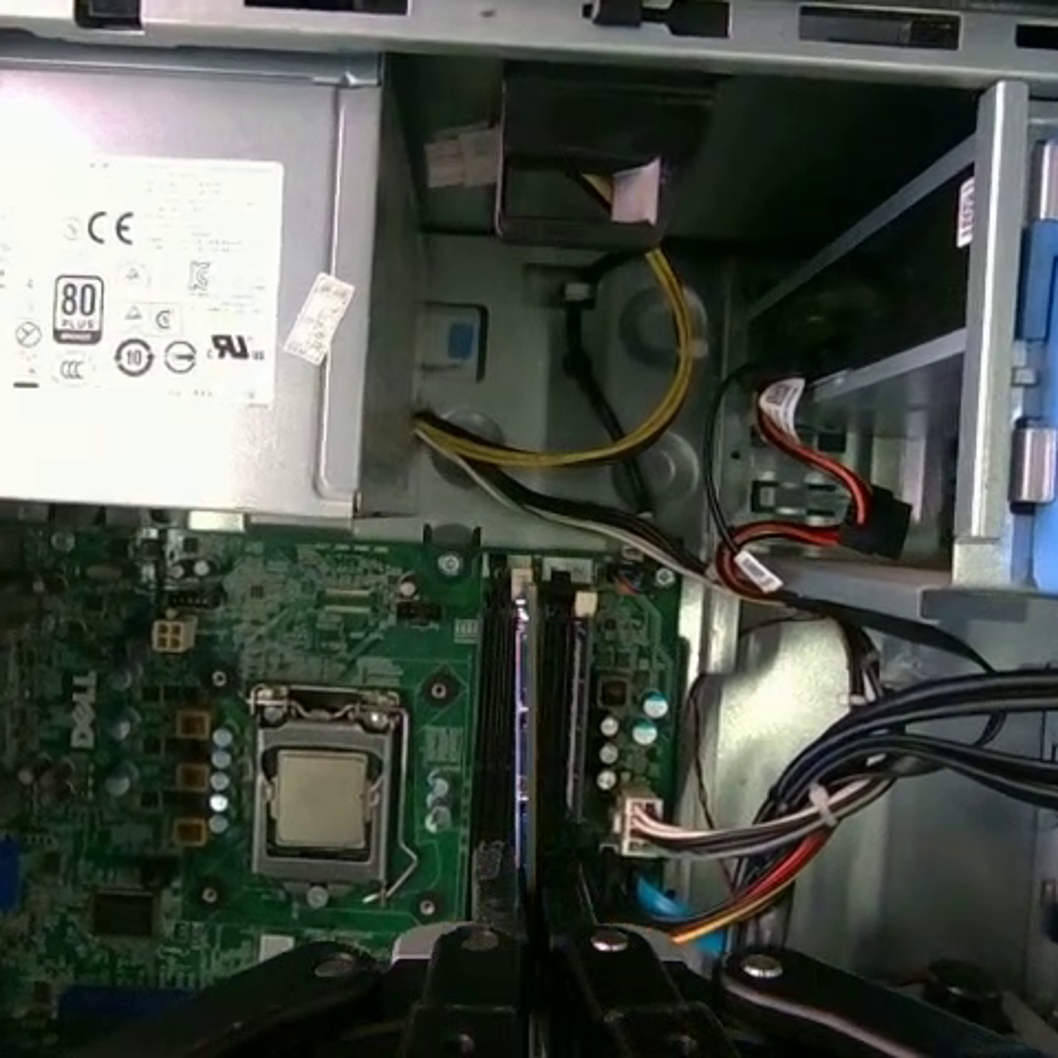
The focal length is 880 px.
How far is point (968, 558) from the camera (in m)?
0.151
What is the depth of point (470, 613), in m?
0.297
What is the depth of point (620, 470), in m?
0.305
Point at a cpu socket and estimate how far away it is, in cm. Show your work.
Position in the image: (327, 739)
Endpoints: (318, 883), (329, 687)
Apparent span = sqrt((329 - 318)^2 + (883 - 687)^2) = 196 px
Physical span ≈ 6.6 cm
Distance from the camera = focal length * physical span / apparent span = 880 * 6.6 / 196 = 29.6 cm
